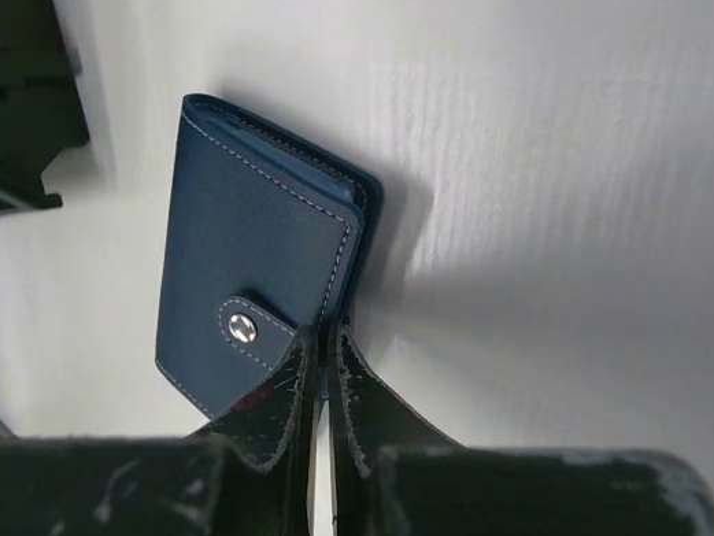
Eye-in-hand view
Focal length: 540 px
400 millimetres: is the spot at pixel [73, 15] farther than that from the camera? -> no
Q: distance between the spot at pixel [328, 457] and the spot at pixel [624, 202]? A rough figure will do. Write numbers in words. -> seventy-four millimetres
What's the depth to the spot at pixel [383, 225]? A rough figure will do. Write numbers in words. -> one hundred forty-four millimetres
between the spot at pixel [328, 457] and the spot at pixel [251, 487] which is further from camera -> the spot at pixel [328, 457]
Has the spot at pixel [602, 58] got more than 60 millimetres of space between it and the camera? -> yes
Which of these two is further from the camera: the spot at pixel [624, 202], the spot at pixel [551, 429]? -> the spot at pixel [551, 429]
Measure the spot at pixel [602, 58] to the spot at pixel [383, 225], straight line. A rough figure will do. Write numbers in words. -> sixty-four millimetres
